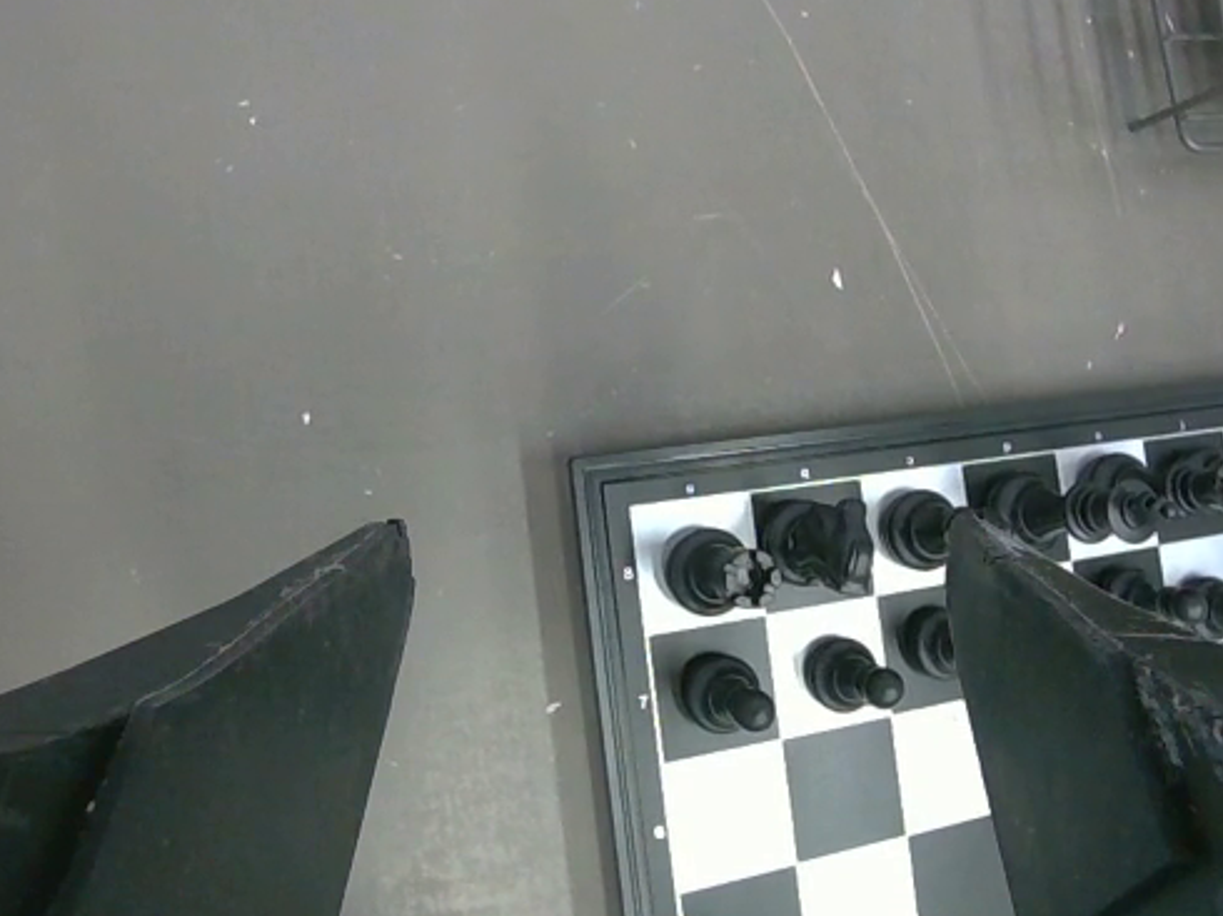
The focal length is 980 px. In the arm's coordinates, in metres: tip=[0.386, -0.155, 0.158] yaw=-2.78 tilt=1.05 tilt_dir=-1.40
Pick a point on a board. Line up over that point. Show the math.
Board: at (812, 874)
Where the gripper would land: (528, 556)
Gap right in the image ≈ 0.079 m
Gap up in the image ≈ -0.090 m
Image right, in the arm's axes = (cos(yaw), sin(yaw)) = (cos(-2.78), sin(-2.78)) = (-0.935, -0.354)
Image up, in the arm's axes = (-sin(yaw), cos(yaw)) = (0.354, -0.935)
Move = gap right × image right + gap up × image up = 0.079 × (-0.935, -0.354) + (-0.090) × (0.354, -0.935) = (-0.106, 0.056) m
Target = tip + move = (0.386, -0.155) + (-0.106, 0.056) = (0.280, -0.099) m
Distance to move = √((-0.106)² + 0.056²) = 0.120 m
Lined up to begin with (within 0.02 m)? 0.120 ≥ 0.02, so no
